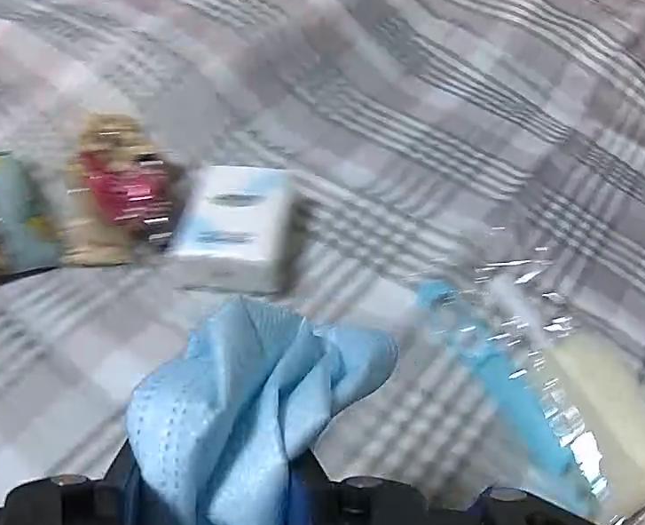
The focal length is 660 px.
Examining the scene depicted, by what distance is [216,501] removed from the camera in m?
0.11

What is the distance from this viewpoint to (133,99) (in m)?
0.41

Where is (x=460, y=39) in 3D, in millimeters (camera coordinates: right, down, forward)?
(120, -186, 528)

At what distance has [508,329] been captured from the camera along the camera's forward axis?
31.6cm

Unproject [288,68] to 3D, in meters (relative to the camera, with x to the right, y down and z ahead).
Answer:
(-0.022, -0.140, 0.465)

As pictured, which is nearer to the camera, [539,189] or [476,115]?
[539,189]

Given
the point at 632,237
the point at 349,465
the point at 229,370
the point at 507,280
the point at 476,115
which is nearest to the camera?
the point at 229,370

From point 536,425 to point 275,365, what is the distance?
0.19m

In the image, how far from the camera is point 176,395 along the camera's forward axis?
0.12 m

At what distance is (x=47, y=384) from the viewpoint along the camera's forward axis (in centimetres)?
29.5

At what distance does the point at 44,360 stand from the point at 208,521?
222 millimetres

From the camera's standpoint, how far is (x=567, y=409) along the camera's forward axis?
0.28 metres

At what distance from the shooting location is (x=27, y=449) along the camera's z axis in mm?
270

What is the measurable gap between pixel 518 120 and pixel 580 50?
8.8 centimetres

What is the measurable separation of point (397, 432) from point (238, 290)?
111mm

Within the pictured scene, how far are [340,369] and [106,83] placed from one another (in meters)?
0.35

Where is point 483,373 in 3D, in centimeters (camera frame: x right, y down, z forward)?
(7.9, 5.3, 31.3)

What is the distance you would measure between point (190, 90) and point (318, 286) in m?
0.17

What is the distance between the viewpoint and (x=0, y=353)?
1.002 ft

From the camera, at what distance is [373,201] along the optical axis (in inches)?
15.72

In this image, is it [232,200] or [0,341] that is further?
[232,200]

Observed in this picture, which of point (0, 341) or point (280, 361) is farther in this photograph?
point (0, 341)

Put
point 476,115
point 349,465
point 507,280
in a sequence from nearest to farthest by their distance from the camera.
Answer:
1. point 349,465
2. point 507,280
3. point 476,115
